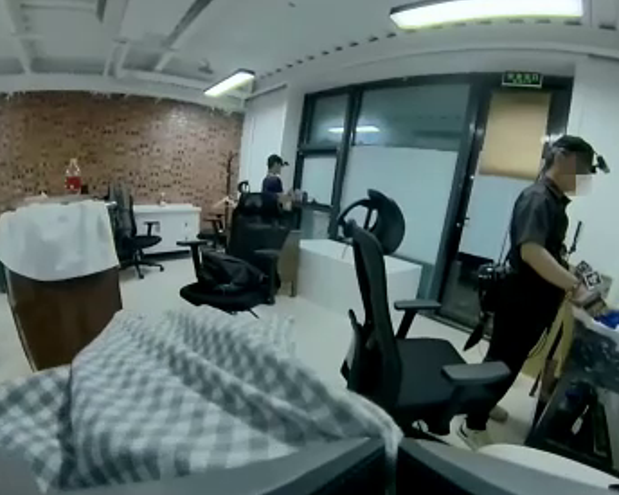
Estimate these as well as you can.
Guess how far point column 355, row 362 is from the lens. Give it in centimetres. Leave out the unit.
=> 88.6
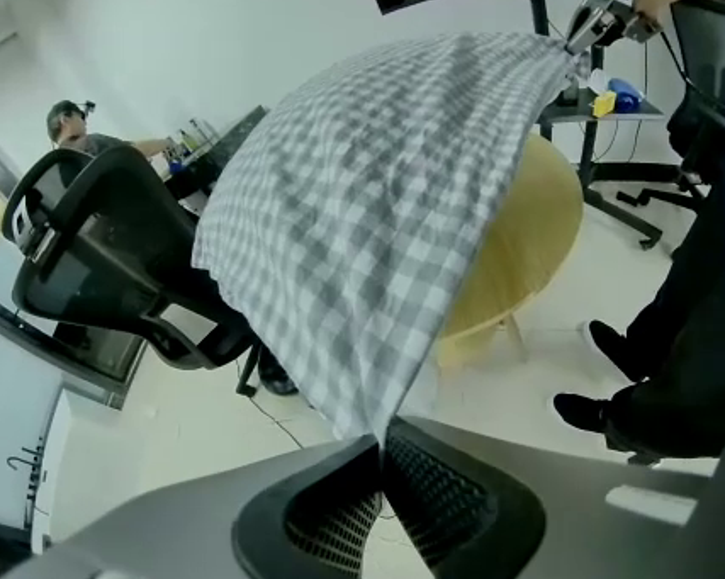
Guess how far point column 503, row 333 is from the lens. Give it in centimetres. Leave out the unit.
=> 87.5
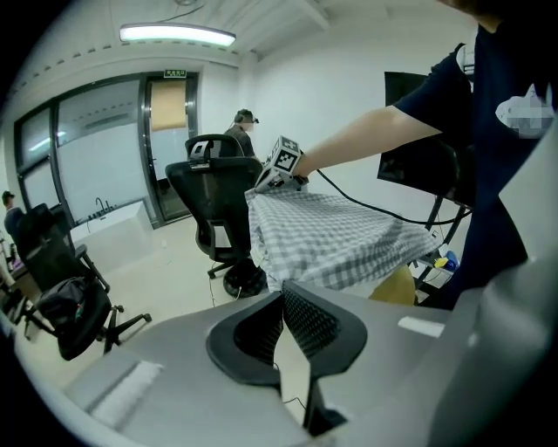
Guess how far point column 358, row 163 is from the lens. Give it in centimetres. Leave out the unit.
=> 112.3
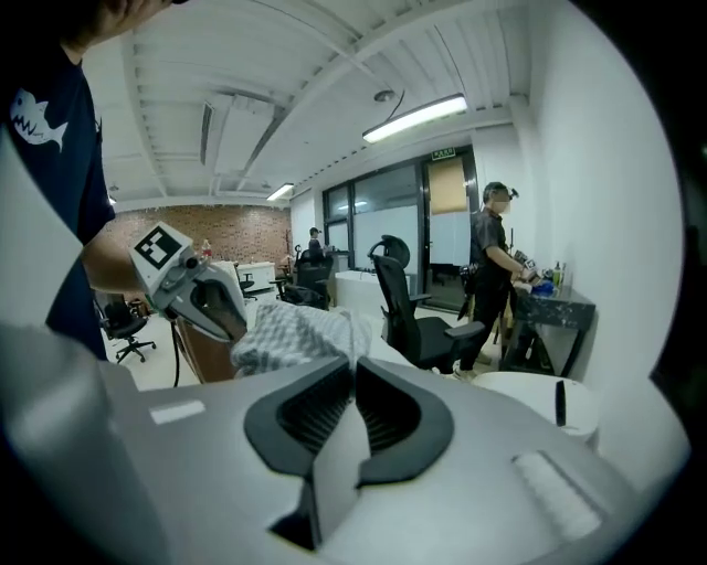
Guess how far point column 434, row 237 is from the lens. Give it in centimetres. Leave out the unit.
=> 257.5
